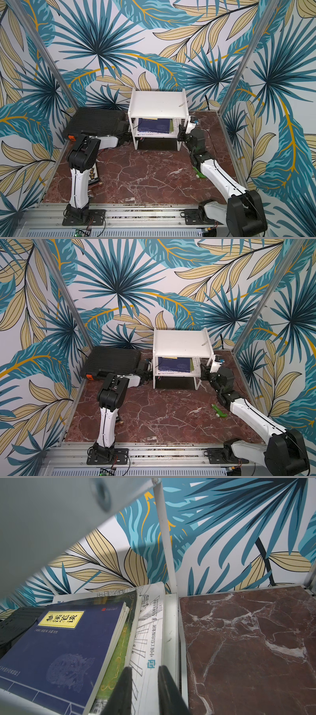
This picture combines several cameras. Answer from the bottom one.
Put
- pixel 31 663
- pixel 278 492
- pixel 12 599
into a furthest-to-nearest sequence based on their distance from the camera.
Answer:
1. pixel 12 599
2. pixel 278 492
3. pixel 31 663

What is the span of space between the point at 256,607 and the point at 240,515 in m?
0.24

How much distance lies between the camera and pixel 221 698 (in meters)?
0.28

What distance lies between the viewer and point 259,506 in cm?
35.9

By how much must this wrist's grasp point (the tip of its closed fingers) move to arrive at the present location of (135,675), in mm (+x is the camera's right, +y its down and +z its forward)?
(-17, 34, 54)

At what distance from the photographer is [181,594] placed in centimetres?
53.8

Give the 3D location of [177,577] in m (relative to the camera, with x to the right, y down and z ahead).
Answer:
(0.070, -0.066, 0.495)

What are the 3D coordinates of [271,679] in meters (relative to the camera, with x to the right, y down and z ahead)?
(0.223, 0.154, 0.290)

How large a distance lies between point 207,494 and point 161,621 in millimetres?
336

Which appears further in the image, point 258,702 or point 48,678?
point 258,702

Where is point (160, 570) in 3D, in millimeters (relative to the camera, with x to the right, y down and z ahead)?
(6, -89, 483)

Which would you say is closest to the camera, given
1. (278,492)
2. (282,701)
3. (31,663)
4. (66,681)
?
(66,681)

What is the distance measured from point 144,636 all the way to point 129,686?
0.10 m

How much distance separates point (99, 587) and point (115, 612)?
0.40 m

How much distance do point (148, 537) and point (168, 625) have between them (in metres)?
0.31

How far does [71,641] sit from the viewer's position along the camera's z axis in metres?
0.18

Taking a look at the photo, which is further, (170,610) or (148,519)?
(148,519)

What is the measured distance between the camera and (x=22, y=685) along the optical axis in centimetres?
14.8

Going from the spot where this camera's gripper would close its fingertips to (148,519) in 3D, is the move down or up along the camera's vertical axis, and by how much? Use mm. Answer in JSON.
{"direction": "up", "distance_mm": 259}

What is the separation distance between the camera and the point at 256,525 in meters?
0.39

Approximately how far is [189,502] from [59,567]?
52.2 centimetres

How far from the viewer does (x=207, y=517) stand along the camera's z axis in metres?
0.38

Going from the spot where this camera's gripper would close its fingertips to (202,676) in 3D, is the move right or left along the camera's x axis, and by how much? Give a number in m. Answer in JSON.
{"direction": "right", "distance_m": 0.107}

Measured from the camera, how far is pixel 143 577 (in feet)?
1.66

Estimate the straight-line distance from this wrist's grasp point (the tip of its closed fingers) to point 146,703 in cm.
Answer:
6.1

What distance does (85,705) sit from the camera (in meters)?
0.12

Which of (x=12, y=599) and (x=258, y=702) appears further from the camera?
(x=12, y=599)
